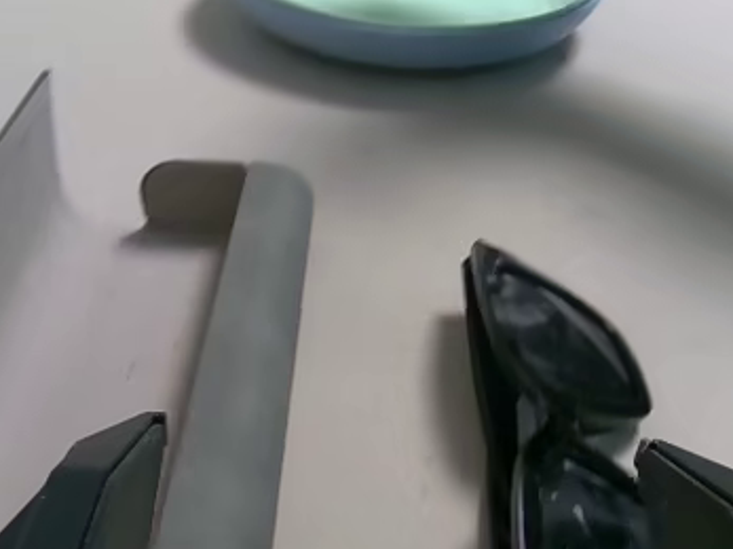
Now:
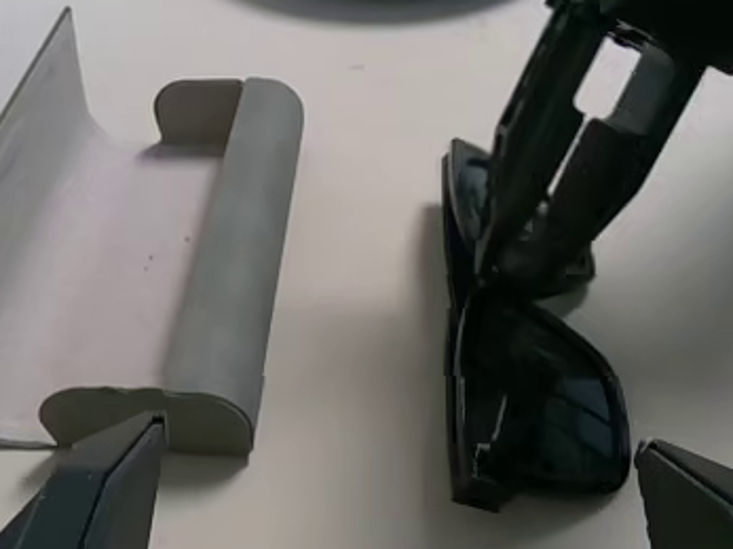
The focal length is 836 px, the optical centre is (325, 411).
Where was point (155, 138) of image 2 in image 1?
[139, 223]
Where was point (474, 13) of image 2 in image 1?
[490, 102]
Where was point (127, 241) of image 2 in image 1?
[102, 346]
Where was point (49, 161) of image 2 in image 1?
[13, 247]
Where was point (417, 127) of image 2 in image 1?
[434, 229]
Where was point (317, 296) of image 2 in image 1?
[333, 424]
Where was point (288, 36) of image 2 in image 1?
[288, 116]
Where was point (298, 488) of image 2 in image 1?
out of view
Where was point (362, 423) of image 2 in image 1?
out of view
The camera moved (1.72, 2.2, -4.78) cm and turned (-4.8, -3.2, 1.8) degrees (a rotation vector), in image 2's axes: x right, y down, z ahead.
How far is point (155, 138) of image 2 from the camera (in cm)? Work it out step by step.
Match in image 1: (139, 223)
Lens distortion: small
Without the rotation = (139, 223) rotated by (4.8, 3.2, -1.8) degrees = (177, 156)
Parallax in x = 177 - 155 = 22 px
Pixels from centre = 177 - 325 = -148 px
Depth = (focal length × move right - pixels from centre × move ahead) / parallax = (836 × 1.72 - (-148) × (-4.78)) / 22 = (1437.92 - 707.44) / 22 = 730.48 / 22 = 33.2 cm
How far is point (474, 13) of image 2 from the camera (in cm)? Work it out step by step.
Match in image 1: (490, 102)
Lens distortion: small
Without the rotation = (490, 102) rotated by (4.8, 3.2, -1.8) degrees = (535, 9)
Parallax in x = 535 - 474 = 61 px
Pixels from centre = 535 - 325 = 210 px
Depth = (focal length × move right - pixels from centre × move ahead) / parallax = (836 × 1.72 - 210 × (-4.78)) / 61 = (1437.92 - (-1003.8)) / 61 = 2441.72 / 61 = 40.0 cm
